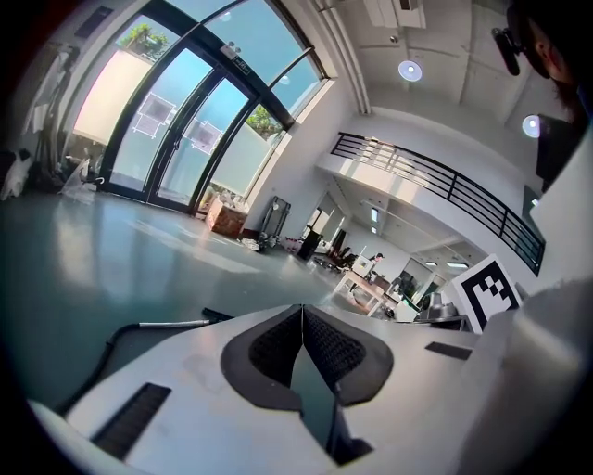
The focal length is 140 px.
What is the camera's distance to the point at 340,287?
3.069 meters

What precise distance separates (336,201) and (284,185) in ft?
10.141

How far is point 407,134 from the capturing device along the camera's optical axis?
255.8cm

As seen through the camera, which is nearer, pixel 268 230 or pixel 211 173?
pixel 211 173

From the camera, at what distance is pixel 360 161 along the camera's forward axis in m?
2.924

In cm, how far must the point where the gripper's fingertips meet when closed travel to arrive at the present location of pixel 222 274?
161.5

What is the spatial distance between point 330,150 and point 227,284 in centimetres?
400.3

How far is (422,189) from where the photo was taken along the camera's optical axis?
2.191 metres

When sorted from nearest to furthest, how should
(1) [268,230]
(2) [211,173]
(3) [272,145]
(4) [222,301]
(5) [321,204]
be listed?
1. (4) [222,301]
2. (2) [211,173]
3. (3) [272,145]
4. (1) [268,230]
5. (5) [321,204]

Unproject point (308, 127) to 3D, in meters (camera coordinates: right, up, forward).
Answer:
(0.175, 2.479, 2.690)

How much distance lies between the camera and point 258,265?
2107 millimetres

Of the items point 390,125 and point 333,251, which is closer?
point 390,125

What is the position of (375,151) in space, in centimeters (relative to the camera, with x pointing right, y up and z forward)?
(188.5, 214.4, 294.2)

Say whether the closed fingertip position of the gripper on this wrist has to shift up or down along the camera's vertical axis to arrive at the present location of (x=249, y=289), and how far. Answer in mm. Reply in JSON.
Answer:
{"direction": "down", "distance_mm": 536}

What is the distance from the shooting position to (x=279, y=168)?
2.802m

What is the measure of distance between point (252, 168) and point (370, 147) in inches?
115.57

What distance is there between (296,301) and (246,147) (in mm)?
2829

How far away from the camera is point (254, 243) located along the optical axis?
8.357 ft

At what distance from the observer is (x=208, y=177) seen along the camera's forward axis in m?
2.065

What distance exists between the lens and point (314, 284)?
8.788 feet

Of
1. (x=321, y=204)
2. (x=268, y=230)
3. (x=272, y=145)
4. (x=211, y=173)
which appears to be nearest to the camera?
(x=211, y=173)

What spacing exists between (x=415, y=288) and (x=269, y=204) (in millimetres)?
7657

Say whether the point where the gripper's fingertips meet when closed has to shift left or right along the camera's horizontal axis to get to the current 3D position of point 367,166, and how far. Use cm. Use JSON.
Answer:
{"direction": "right", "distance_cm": 152.6}

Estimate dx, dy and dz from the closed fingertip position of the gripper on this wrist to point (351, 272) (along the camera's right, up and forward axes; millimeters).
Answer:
(1231, -794, 3111)

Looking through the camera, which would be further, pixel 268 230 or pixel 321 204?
pixel 321 204

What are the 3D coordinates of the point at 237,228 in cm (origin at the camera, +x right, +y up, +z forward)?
(-122.6, 16.8, 260.5)

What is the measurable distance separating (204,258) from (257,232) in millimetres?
1865
